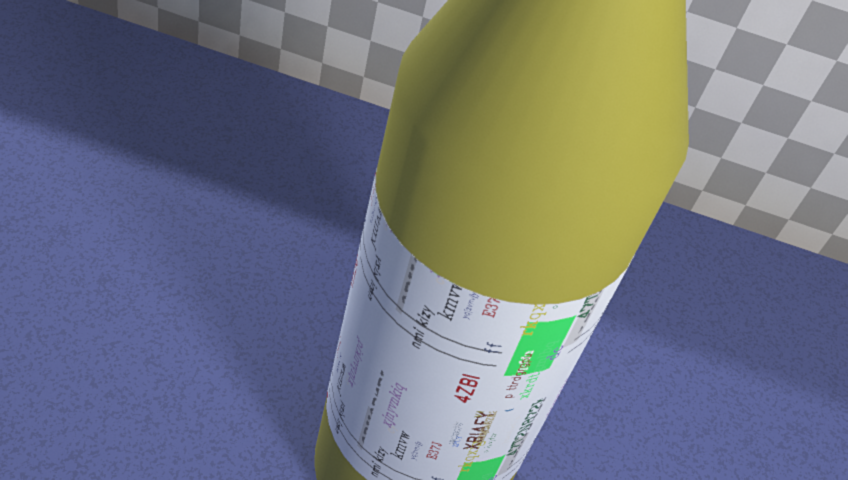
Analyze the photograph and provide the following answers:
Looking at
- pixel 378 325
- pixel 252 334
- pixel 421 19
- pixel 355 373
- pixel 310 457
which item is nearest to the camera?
pixel 378 325

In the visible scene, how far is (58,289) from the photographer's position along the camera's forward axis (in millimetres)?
398

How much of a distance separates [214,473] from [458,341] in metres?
0.146

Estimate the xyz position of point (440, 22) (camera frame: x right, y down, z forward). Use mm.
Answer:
(4, -52, 226)

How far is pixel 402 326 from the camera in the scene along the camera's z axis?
0.264 meters

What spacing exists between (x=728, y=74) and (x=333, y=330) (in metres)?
0.241

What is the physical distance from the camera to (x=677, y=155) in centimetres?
22.9

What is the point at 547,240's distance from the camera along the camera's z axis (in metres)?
0.225

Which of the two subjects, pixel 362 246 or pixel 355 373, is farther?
pixel 355 373

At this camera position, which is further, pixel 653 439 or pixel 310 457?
pixel 653 439

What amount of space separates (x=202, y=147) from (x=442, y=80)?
27.7 centimetres

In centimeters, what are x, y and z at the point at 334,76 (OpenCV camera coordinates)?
(-5.2, -9.5, 55.2)

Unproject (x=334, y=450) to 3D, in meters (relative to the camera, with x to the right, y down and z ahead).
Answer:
(-0.031, 0.074, 0.334)

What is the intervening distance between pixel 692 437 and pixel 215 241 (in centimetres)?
22.8

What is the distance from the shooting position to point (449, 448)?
294 millimetres

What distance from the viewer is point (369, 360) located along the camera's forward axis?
0.286m

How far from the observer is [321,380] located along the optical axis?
0.393 metres

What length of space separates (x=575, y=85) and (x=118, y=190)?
0.965 ft

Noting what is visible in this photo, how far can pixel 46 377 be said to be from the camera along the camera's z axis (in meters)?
0.370

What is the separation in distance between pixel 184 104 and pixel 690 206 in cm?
28.7

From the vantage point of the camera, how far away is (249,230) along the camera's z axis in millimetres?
441

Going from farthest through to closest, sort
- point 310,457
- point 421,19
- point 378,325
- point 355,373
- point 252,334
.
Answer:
point 421,19, point 252,334, point 310,457, point 355,373, point 378,325
